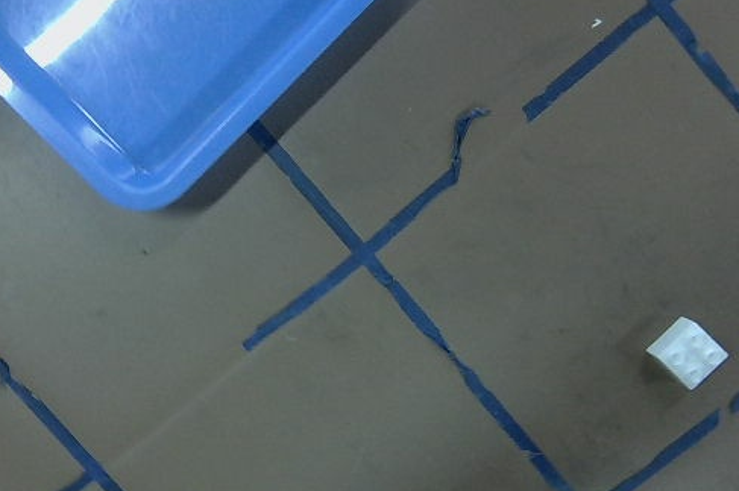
the white block at <685, 349> physical width: 3.5 centimetres
